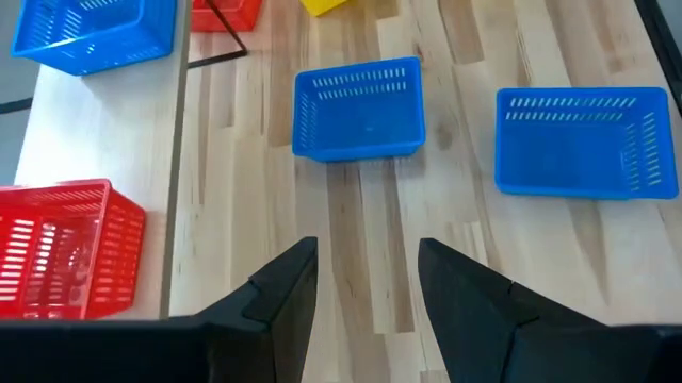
**Question:** Looking across the image horizontally, which side of the gripped blue basket at <586, 137> are the gripper fingers on?
**Answer:** Left

**Question:** Which side of the image would the gripped blue basket at <586, 137> move toward on its way to the red basket at <71, 223>, the left or the right?
**Answer:** Left

**Question:** In image coordinates, must the gripped blue basket at <586, 137> move up or down to reach the red basket at <71, 223>?
**Answer:** Down

